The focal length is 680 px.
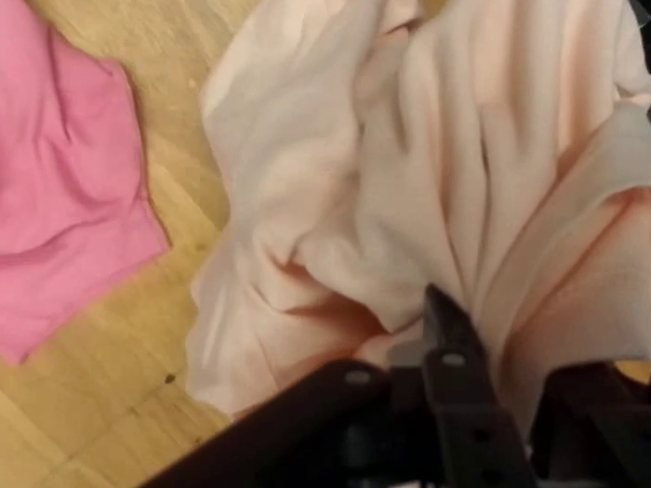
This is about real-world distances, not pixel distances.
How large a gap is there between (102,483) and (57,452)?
0.033 metres

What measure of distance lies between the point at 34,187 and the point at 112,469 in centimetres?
17.2

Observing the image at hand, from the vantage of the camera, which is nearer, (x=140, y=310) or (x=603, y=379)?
(x=603, y=379)

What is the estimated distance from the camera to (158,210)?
1.289 ft

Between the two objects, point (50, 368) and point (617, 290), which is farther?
point (50, 368)

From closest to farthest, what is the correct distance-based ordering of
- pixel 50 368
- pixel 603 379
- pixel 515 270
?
1. pixel 603 379
2. pixel 515 270
3. pixel 50 368

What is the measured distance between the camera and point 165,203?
15.46 inches

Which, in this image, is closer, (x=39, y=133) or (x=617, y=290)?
(x=617, y=290)

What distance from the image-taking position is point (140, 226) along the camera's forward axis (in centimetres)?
38.9

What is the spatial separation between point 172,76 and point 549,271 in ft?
0.954

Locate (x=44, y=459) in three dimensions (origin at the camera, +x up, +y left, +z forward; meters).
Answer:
(-0.126, 0.164, 0.406)

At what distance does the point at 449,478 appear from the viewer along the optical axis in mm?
88

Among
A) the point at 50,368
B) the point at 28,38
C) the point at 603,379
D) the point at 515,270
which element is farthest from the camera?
the point at 50,368

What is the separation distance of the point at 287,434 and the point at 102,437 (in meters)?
0.340

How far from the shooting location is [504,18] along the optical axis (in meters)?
0.156

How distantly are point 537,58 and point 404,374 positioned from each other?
3.01 inches

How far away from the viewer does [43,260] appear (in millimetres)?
389

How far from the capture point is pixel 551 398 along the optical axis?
121mm

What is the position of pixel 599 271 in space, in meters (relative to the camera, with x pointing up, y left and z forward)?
(-0.006, -0.056, 0.139)

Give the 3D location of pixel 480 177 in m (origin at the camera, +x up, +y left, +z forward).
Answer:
(0.015, -0.035, 0.152)

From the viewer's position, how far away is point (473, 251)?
150 millimetres

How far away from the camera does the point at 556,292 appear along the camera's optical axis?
0.463 ft

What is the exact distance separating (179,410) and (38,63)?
210 mm
